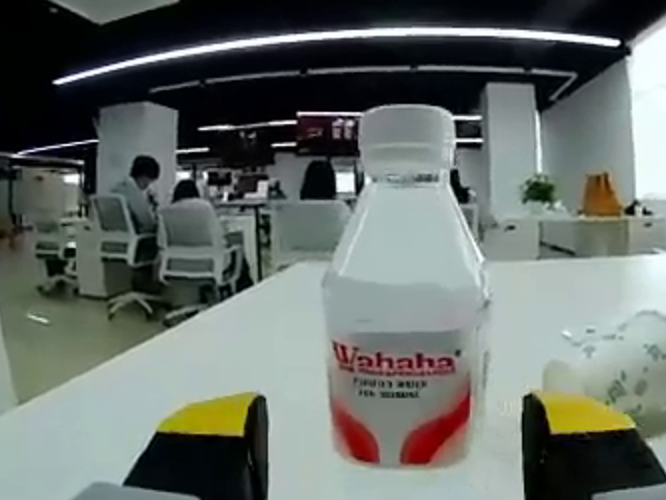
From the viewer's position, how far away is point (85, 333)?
2.893 metres

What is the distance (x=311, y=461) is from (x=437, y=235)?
182mm

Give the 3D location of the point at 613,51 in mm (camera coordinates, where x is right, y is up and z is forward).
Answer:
(3390, 2414, 3973)

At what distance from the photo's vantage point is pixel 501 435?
246mm

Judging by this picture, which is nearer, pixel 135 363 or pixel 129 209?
pixel 135 363

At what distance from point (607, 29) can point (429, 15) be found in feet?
7.143

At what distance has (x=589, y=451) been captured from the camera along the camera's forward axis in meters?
0.074

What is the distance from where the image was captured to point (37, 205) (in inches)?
166.92

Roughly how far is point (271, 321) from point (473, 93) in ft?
17.985

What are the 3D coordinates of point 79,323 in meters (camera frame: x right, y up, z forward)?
(-2.171, -0.663, 3.119)

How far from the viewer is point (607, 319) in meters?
0.443

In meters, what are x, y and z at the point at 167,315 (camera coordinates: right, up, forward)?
(-1.392, -0.559, 3.347)

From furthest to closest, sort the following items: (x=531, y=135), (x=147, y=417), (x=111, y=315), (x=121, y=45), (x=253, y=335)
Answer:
(x=531, y=135) > (x=121, y=45) > (x=111, y=315) > (x=253, y=335) > (x=147, y=417)

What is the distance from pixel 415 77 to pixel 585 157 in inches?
100.96

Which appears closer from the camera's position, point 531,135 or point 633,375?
point 633,375

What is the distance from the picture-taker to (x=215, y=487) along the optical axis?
2.88 inches

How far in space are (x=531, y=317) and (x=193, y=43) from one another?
4885mm

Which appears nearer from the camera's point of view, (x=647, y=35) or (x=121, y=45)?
(x=647, y=35)

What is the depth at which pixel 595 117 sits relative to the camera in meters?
4.580

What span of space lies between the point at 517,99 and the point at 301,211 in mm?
3494

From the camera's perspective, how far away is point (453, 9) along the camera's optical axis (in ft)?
13.055

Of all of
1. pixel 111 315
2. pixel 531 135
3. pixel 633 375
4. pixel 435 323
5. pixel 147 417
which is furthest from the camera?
pixel 531 135

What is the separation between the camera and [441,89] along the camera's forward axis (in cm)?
523.8
